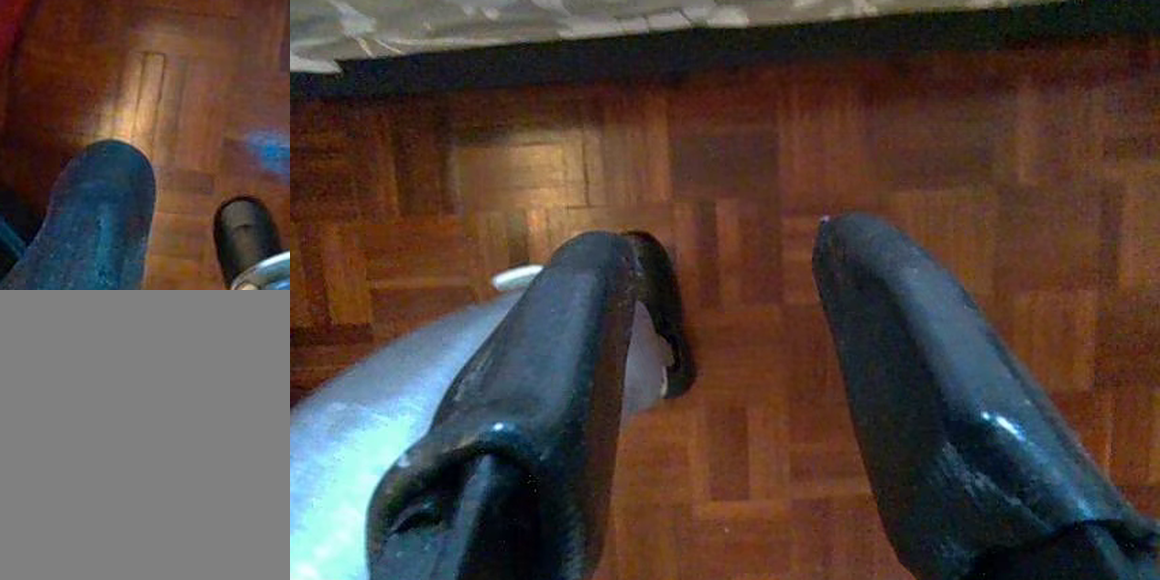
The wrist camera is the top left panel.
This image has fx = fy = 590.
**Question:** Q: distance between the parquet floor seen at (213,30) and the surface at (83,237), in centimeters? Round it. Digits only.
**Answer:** 60

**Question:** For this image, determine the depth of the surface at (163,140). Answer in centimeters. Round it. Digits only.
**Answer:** 67

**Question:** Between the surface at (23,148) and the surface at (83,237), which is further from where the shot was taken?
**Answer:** surface at (23,148)

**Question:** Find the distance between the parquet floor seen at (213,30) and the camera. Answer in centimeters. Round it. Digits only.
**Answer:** 65

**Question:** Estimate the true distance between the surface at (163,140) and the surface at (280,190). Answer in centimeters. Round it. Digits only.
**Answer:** 15

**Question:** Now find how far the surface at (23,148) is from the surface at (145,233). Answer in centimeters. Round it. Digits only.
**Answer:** 61

